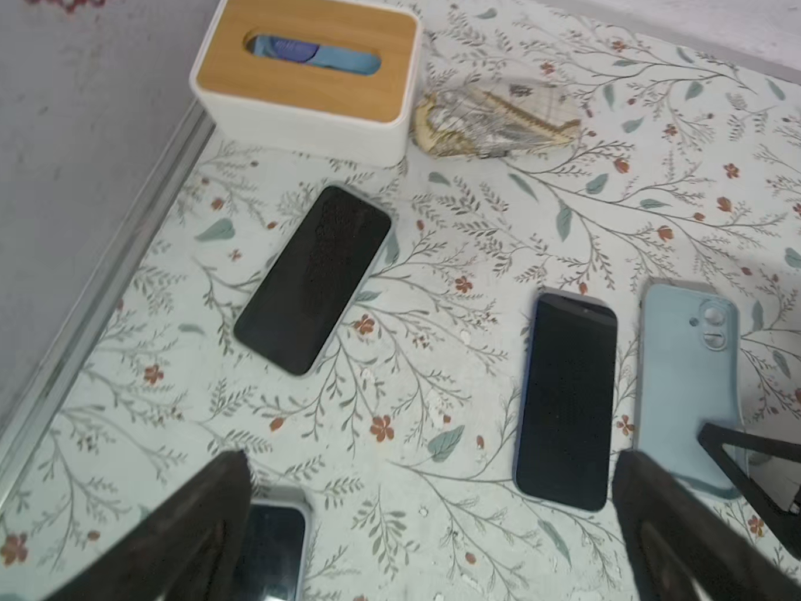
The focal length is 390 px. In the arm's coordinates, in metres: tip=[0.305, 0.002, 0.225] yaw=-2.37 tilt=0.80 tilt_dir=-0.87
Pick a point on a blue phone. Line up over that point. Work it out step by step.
Blue phone: at (689, 320)
Going straight down, the gripper lands at: (404, 421)
Gap right in the picture ≈ 0.250 m
Gap up in the picture ≈ 0.075 m
Picture right, in the arm's axes = (cos(yaw), sin(yaw)) = (cos(-2.37), sin(-2.37)) = (-0.717, -0.697)
Picture up, in the arm's axes = (-sin(yaw), cos(yaw)) = (0.697, -0.717)
Move = gap right × picture right + gap up × picture up = 0.250 × (-0.717, -0.697) + 0.075 × (0.697, -0.717) = (-0.127, -0.228) m
New position = tip + move = (0.305, 0.002) + (-0.127, -0.228) = (0.178, -0.226) m
Length of the move = √((-0.127)² + (-0.228)²) = 0.261 m
Lined up before moving (within 0.02 m)? 0.261 ≥ 0.02, so no
